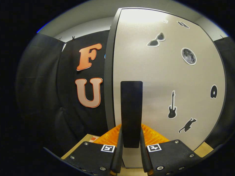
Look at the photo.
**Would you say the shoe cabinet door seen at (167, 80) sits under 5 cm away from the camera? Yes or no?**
no

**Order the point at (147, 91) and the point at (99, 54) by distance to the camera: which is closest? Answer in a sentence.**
In this photo, of the point at (147, 91) and the point at (99, 54), the one closer to the camera is the point at (147, 91).

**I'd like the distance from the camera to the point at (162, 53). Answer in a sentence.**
Measured from the camera, the point at (162, 53) is 12.5 cm away.

